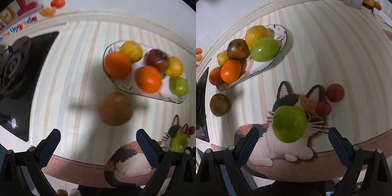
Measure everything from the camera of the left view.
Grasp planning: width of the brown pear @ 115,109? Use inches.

2.4 in

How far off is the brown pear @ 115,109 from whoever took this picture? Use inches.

6.0 in

